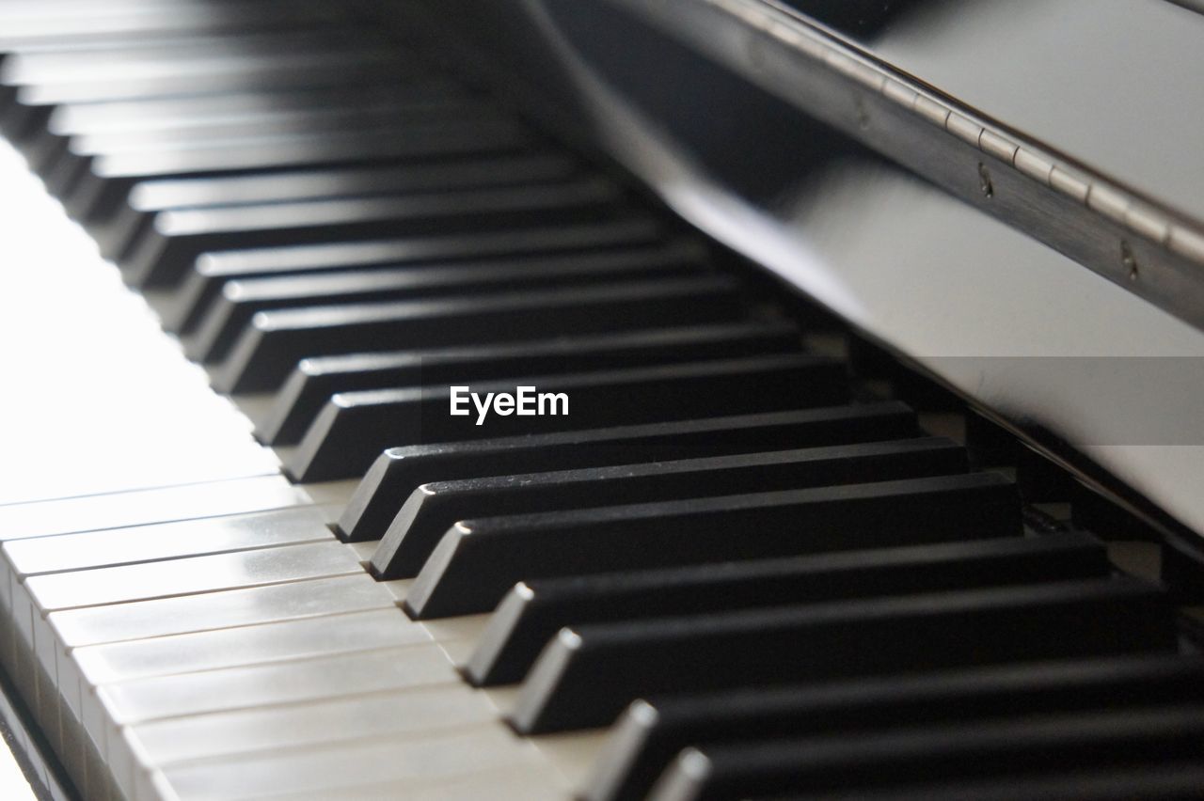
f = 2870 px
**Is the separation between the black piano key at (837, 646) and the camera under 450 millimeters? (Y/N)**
Y

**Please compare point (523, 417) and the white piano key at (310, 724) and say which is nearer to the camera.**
the white piano key at (310, 724)

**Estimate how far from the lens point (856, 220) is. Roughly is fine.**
443 millimeters

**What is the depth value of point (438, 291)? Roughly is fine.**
501 millimeters

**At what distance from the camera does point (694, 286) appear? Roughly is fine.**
504 millimeters

